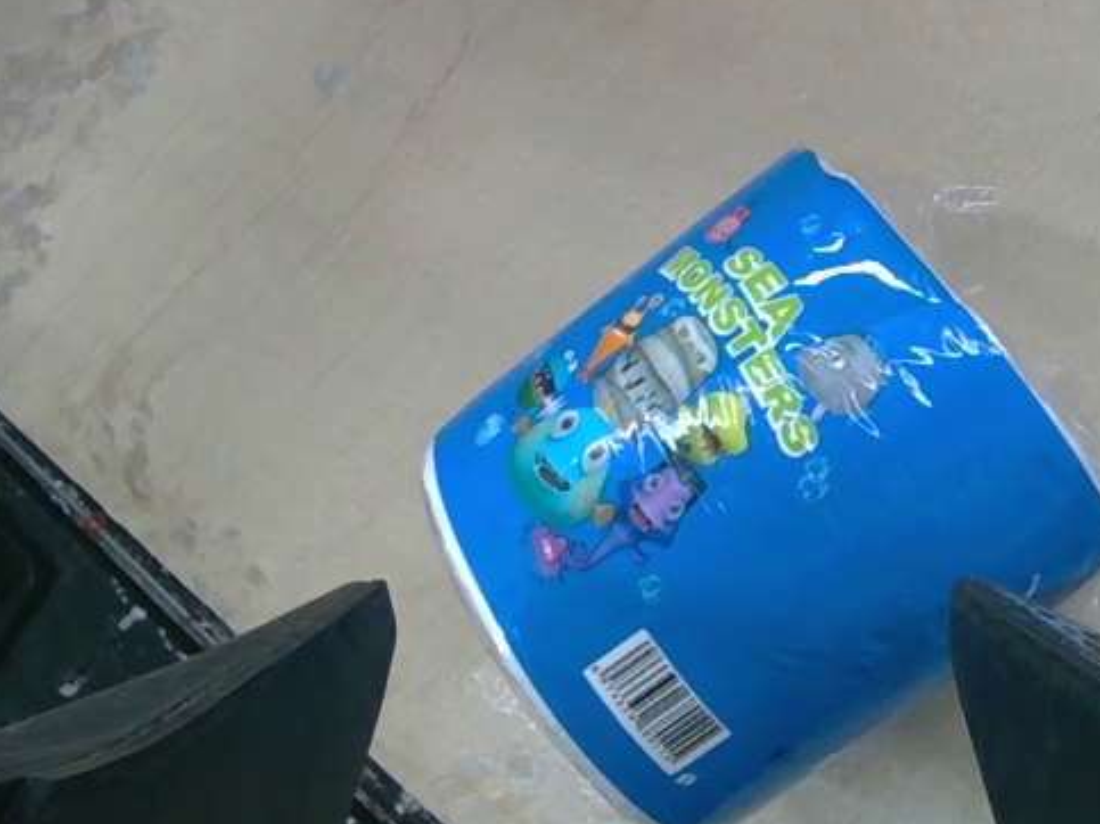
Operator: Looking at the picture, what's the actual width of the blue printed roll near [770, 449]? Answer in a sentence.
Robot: To fit around the blue printed roll near [770, 449], the fingers should spread 3.9 in.
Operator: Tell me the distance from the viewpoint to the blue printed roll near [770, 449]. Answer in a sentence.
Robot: The picture puts the blue printed roll near [770, 449] at a depth of 6.6 in.
